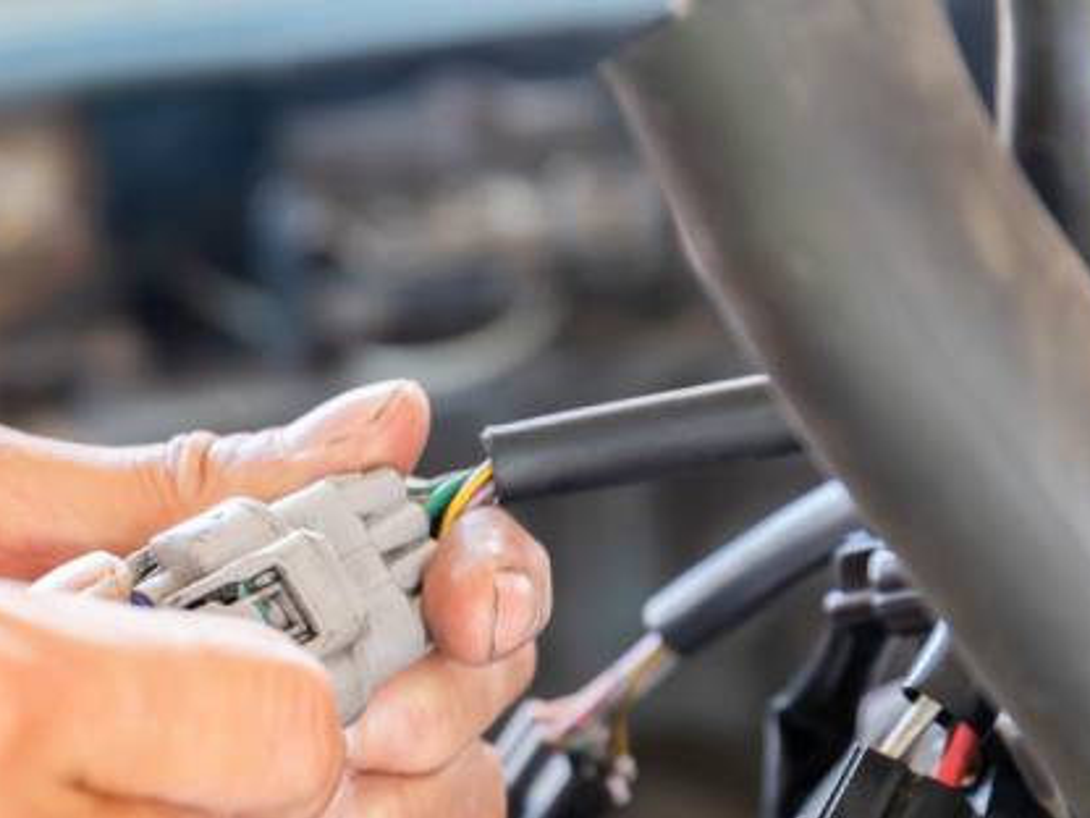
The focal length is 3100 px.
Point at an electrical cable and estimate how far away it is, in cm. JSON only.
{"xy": [753, 567], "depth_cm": 49.3}
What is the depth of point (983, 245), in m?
0.32
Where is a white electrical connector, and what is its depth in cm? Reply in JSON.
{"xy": [307, 575], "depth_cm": 44.6}
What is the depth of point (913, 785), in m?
0.42
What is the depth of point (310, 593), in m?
0.45
